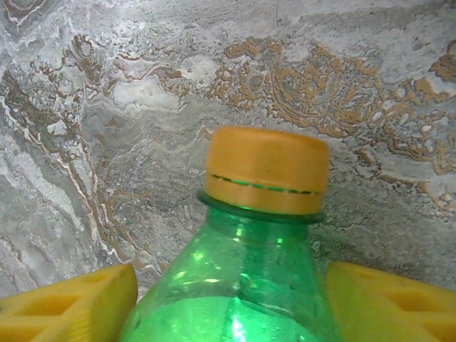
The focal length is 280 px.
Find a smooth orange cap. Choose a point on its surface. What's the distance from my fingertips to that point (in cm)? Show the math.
Where the fingertips would meet: pixel (232, 276), depth ≈ 9.3 cm
Smooth orange cap: pixel (267, 171), depth ≈ 6.3 cm
Forward = object depth - fingertip depth = 6.3 - 9.3 = -3.0 cm
Right of the fingertips ≈ 0.8 cm
Down from the fingertips ≈ -3.5 cm
Straight-line distance = sqrt(forward^2 + right^2 + down^2) = sqrt((-3.0)^2 + 0.8^2 + (-3.5)^2) = 4.7 cm
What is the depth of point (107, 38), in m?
0.13
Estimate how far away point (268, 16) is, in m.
0.10
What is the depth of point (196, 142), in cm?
11.5
